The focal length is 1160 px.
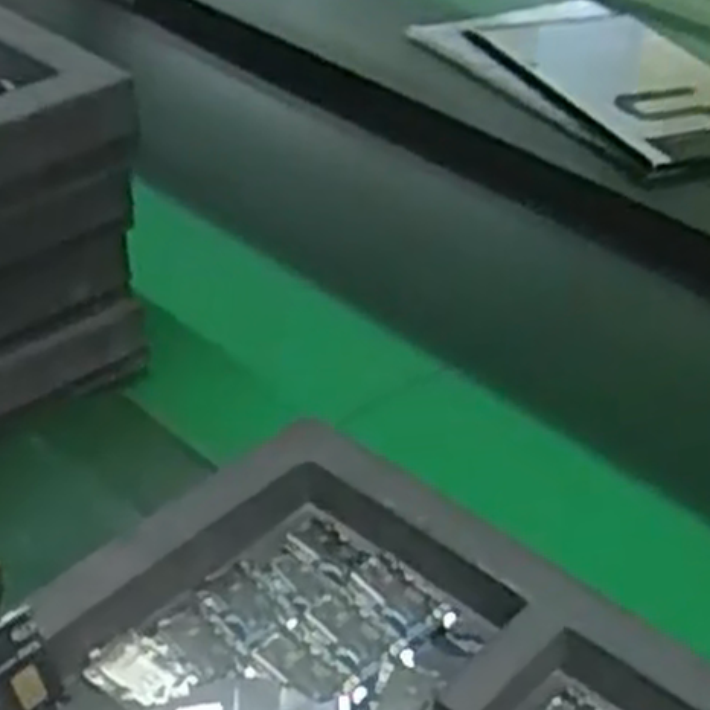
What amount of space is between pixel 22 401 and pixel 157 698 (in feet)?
0.55

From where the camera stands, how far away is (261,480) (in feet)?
1.36

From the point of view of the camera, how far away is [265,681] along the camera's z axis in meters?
0.37

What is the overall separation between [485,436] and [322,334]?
97 millimetres

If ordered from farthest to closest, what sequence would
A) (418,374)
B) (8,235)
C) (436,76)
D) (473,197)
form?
(436,76)
(473,197)
(418,374)
(8,235)

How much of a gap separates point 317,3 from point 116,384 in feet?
2.50

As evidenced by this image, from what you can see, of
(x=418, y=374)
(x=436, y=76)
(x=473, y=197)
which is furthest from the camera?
(x=436, y=76)

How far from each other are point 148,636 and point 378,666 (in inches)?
3.05

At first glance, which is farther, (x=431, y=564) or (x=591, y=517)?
(x=591, y=517)

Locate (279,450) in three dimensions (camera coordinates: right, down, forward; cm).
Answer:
(-2.7, 3.5, 42.6)

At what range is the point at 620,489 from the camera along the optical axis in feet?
1.64

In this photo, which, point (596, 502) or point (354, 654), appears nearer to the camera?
point (354, 654)

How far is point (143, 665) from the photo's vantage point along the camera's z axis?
377mm

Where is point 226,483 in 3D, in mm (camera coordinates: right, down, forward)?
(-45, 46, 414)

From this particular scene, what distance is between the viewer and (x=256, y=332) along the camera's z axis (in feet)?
1.85

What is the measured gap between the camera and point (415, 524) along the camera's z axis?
0.40m

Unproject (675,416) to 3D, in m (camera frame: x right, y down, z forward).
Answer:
(0.177, 0.034, 0.629)

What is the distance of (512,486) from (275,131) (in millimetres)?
363

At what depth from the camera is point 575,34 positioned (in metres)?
0.94

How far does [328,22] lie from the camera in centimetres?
118.8

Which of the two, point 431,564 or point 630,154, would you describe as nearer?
point 431,564

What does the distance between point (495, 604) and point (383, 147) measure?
0.44 metres

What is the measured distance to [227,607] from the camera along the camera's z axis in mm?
398
